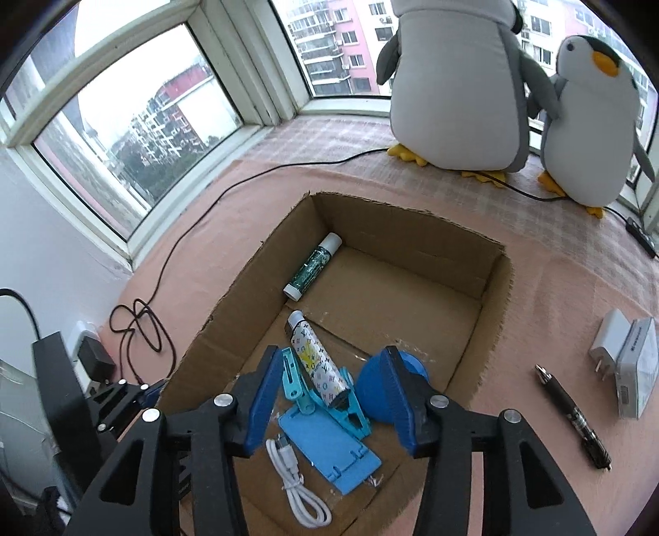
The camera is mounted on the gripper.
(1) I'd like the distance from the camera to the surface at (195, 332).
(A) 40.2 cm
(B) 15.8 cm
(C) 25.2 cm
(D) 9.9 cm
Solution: C
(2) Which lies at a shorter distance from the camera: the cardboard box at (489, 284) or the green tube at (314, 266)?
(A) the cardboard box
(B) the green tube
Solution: A
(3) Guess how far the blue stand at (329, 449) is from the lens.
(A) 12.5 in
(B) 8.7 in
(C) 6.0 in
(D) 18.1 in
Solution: C
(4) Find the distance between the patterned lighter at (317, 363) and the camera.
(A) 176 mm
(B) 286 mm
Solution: A
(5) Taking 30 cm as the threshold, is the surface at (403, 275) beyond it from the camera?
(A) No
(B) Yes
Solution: A
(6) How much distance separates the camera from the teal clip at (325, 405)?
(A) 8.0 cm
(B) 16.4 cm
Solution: B
